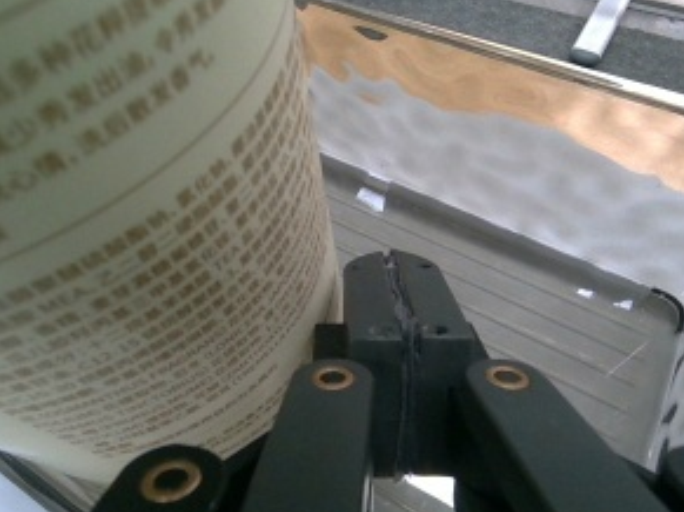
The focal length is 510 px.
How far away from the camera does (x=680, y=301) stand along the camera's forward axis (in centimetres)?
18.0

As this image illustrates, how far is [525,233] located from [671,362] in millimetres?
67

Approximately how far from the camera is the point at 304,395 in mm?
69

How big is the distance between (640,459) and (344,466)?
0.471 feet

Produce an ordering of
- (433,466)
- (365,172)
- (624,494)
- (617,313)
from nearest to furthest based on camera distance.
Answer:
(624,494) → (433,466) → (617,313) → (365,172)

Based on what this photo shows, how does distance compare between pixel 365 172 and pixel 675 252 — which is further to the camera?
pixel 365 172

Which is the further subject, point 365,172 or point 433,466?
point 365,172

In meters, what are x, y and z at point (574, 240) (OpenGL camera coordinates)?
(0.086, 0.006, -0.189)

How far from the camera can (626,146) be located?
0.15 meters

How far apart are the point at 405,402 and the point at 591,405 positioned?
115 mm

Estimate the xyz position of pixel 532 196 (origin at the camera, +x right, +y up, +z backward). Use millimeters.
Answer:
(69, 22, -184)

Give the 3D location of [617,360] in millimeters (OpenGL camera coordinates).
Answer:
(95, -36, -175)

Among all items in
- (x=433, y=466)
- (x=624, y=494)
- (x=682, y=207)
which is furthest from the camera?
(x=682, y=207)

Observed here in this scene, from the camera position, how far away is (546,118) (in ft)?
0.51

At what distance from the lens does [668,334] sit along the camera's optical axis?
0.583 feet

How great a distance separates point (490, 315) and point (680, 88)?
4.099 feet

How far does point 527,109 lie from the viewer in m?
0.16

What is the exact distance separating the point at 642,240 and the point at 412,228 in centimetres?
8.2

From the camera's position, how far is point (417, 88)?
0.565 feet

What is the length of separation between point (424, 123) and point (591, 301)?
89 millimetres

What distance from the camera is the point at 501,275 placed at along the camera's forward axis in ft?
0.64

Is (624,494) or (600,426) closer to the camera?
(624,494)

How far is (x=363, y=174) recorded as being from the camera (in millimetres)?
222
